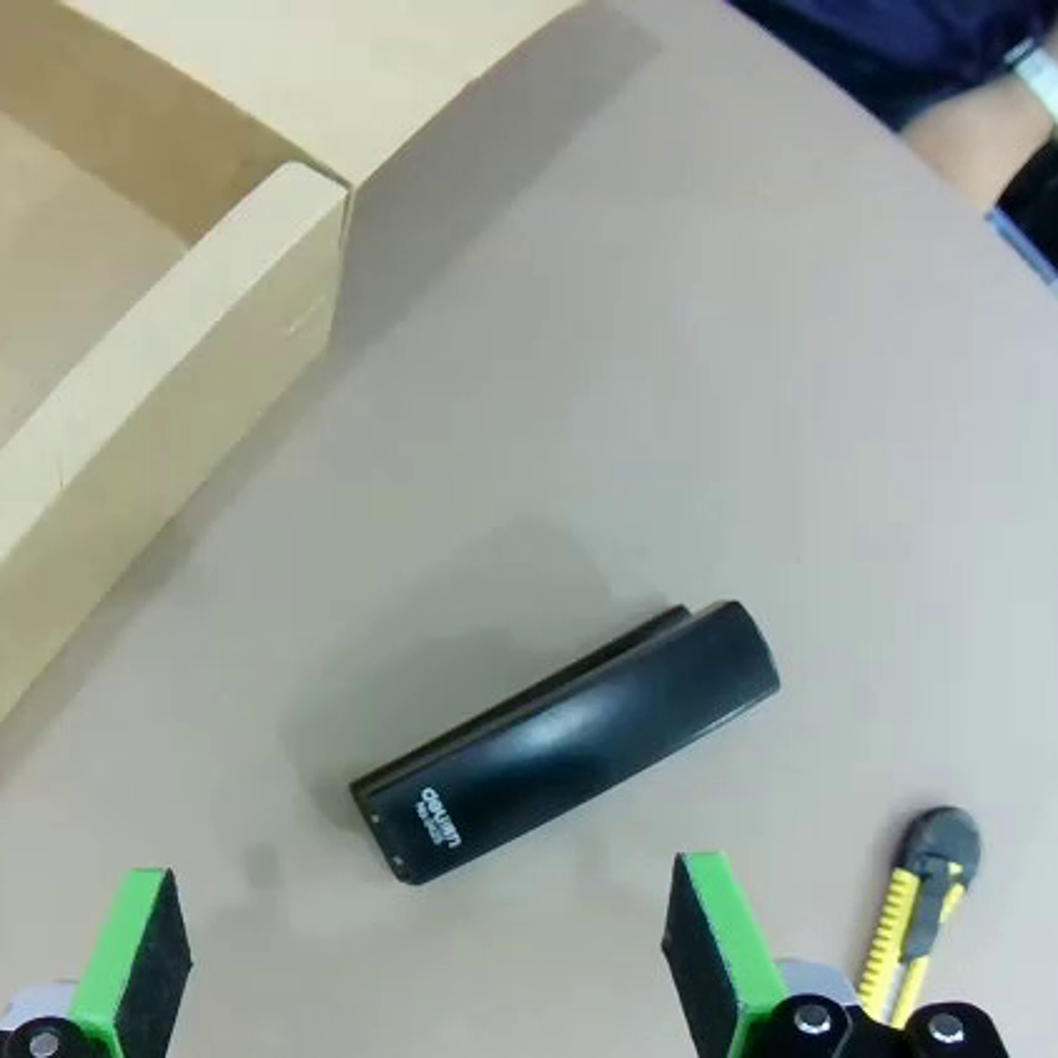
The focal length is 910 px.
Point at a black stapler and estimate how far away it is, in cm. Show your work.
Pixel: (572, 745)
Endpoints: (376, 843), (761, 633)
Apparent span = √((761 - 376)² + (843 - 633)²) = 439 px
Physical span ≈ 11.4 cm
Distance = focal length × physical span / apparent span = 910 × 11.4 / 439 = 23.6 cm
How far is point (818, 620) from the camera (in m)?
0.289
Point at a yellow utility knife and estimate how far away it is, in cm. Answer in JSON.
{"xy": [911, 903], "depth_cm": 27.0}
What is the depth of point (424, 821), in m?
0.225
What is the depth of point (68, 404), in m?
0.176
